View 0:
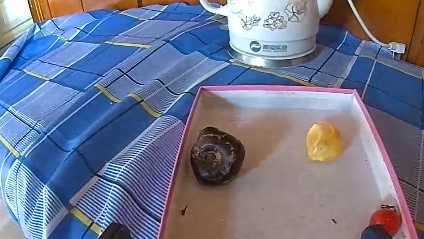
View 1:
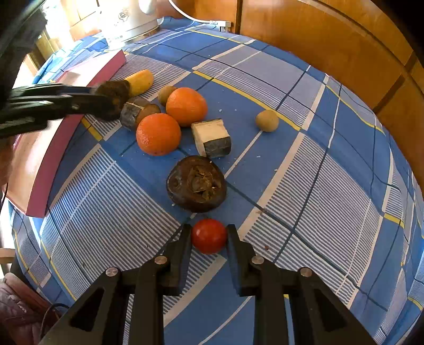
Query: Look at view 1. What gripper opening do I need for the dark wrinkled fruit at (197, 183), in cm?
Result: 4.6
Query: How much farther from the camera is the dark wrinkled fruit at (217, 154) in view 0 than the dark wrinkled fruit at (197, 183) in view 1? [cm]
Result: 12.0
